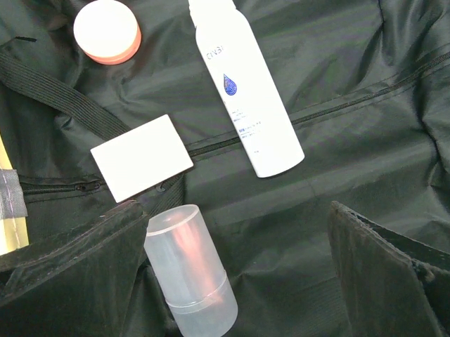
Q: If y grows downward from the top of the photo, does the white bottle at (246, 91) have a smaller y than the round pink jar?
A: No
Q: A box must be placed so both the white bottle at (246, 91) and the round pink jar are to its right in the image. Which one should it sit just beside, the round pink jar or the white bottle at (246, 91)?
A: The round pink jar
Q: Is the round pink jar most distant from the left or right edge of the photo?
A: Right
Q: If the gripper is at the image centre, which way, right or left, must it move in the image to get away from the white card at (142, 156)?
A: Right
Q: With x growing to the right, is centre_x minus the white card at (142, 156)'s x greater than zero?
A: Yes
